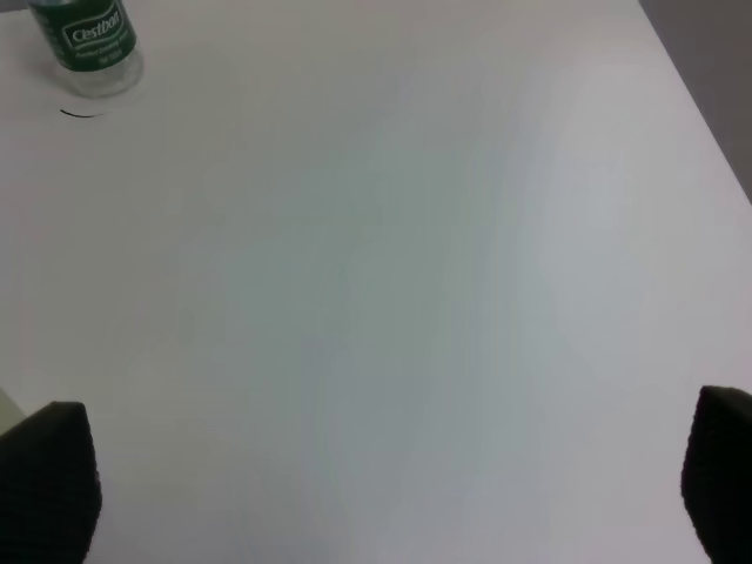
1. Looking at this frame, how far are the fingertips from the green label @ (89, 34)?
about 42.2 cm
